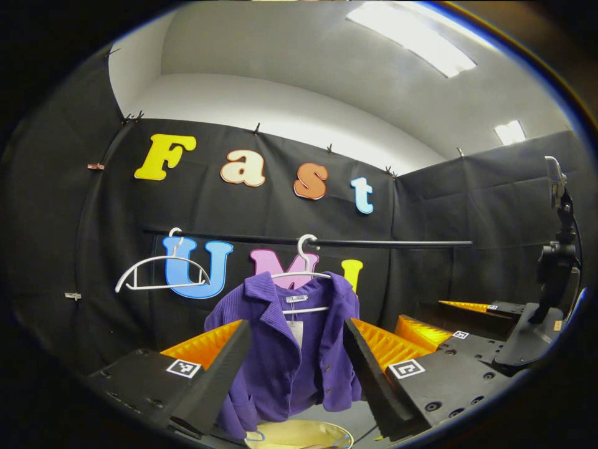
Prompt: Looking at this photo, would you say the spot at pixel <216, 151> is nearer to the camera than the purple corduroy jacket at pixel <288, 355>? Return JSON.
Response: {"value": false}

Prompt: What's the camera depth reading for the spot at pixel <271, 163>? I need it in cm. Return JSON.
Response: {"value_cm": 106.1}

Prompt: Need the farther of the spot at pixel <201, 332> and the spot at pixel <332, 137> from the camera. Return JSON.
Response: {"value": "spot at pixel <332, 137>"}

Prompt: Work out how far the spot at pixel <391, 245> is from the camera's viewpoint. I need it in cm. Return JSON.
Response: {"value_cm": 39.3}

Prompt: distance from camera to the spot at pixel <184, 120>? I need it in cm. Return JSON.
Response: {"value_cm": 89.9}

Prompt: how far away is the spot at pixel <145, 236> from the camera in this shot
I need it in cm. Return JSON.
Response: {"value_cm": 70.7}

